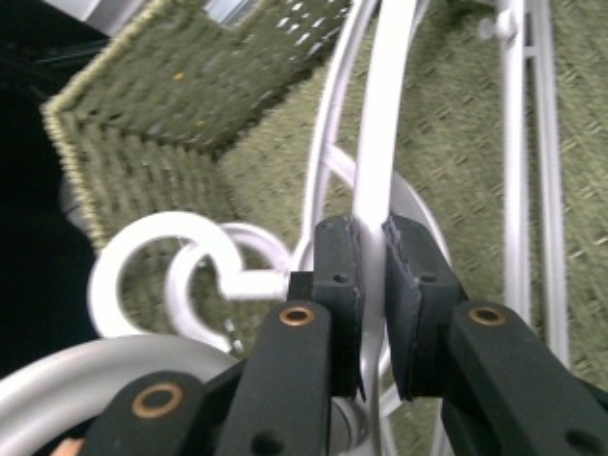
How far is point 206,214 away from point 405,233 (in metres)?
0.19

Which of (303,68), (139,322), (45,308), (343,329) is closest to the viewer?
(343,329)

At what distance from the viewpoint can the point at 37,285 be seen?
102.4 cm

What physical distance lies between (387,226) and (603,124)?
0.16 m

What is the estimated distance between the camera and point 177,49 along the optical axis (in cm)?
21.9

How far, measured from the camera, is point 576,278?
0.19 m

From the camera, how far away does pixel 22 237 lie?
3.456 feet

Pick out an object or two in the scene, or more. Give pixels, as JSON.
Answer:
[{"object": "white hanger", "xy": [376, 141]}]

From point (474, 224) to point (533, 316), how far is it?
54 mm

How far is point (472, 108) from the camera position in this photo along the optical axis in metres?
0.22

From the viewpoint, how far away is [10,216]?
105.1 centimetres

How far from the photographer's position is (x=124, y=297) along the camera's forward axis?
0.607ft

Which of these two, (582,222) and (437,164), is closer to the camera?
(582,222)

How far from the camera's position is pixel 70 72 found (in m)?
1.07

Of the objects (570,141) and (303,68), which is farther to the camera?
(303,68)

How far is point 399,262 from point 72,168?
0.594ft

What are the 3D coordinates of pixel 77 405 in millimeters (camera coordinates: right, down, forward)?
(-43, 34, 82)

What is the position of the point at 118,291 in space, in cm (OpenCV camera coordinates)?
(-7.9, 2.7, 18.2)
